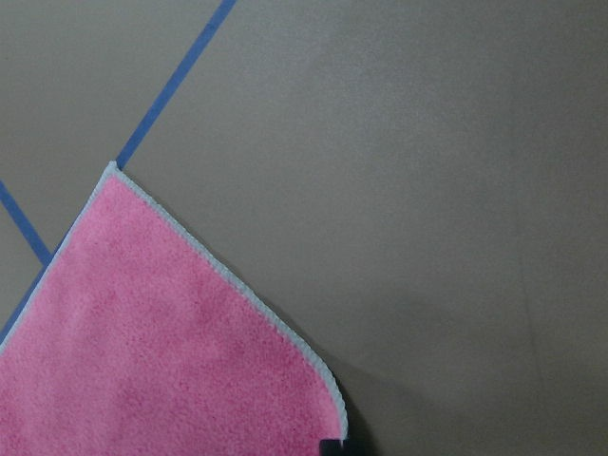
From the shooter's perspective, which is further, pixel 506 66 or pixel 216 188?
pixel 216 188

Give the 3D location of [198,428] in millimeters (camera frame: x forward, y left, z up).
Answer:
(216, 52, -100)

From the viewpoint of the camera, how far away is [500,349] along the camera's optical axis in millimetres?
170

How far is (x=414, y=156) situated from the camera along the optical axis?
0.653 feet

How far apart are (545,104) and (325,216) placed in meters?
0.105

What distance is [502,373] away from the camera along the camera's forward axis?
16.8cm

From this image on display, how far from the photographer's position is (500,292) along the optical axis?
0.570ft

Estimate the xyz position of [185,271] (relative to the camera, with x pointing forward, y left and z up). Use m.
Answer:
(0.238, 0.064, -0.024)

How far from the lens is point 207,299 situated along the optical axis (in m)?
0.228

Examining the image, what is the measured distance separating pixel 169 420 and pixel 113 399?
0.136ft

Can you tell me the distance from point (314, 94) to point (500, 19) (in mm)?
91

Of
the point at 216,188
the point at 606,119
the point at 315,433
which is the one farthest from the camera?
the point at 216,188

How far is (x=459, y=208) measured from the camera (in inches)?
7.34

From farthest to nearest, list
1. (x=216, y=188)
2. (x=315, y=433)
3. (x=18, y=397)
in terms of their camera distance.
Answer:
(x=18, y=397)
(x=216, y=188)
(x=315, y=433)

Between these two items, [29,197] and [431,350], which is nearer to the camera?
[431,350]

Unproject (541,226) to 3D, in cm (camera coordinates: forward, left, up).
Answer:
(17.2, -9.3, 0.0)

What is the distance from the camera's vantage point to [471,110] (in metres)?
0.192

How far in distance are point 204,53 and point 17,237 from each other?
7.45 inches

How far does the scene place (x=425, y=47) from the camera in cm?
20.7

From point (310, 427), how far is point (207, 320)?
0.074 meters

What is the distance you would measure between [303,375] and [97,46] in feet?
0.898

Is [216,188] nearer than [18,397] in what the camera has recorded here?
Yes

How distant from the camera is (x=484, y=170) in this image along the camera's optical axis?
18.5 centimetres
